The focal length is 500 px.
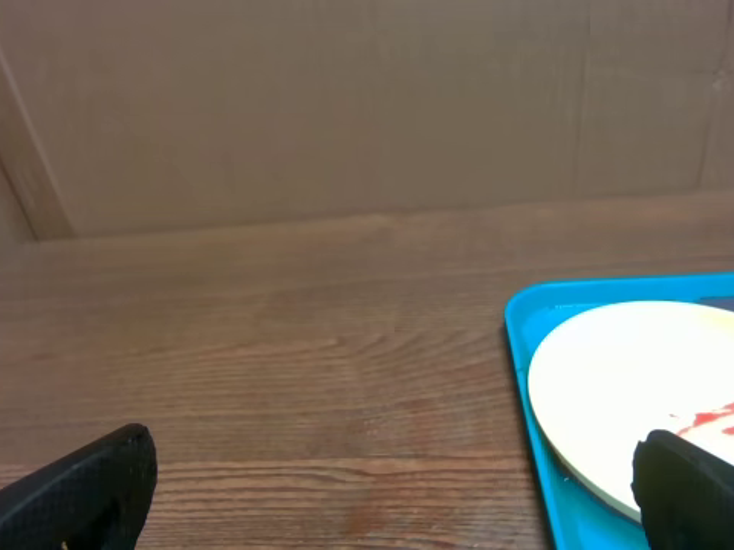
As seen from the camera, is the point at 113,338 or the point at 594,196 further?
the point at 594,196

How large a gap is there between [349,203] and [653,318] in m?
0.384

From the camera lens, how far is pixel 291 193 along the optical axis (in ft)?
2.054

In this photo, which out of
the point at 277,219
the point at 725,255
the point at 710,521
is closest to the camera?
the point at 710,521

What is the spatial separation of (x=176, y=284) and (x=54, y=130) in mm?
276

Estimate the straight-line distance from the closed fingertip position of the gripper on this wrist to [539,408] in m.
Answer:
0.214

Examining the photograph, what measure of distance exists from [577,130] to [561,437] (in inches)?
15.93

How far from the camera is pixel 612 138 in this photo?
550 millimetres

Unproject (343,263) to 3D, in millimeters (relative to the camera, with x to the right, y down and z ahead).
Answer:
(-24, -12, 519)

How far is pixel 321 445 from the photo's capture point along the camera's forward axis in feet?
1.026

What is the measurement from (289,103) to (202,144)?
122mm

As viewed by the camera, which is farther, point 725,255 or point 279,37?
point 279,37

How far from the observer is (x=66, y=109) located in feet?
1.996

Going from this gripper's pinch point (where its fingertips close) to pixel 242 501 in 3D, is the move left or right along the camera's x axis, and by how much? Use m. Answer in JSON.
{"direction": "left", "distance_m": 0.076}

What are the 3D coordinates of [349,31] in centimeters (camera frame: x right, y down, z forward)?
(-1.8, -26.0, 53.1)

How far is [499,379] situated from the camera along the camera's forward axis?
339 mm

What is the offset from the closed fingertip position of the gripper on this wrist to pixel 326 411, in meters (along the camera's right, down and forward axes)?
(-0.032, 0.058, 0.243)

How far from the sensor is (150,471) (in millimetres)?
96

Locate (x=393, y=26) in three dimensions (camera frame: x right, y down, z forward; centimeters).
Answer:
(2.9, -26.3, 52.4)

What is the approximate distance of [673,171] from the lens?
56.0 cm

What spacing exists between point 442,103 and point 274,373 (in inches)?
13.97

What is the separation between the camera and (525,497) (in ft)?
0.850

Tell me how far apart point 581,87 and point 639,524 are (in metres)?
0.453

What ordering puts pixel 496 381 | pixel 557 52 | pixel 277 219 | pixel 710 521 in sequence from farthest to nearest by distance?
pixel 277 219
pixel 557 52
pixel 496 381
pixel 710 521

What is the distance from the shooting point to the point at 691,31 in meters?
0.491

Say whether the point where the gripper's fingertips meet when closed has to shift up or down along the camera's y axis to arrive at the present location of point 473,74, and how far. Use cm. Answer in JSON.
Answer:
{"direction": "up", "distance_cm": 25.4}

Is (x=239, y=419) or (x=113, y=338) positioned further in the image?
(x=113, y=338)
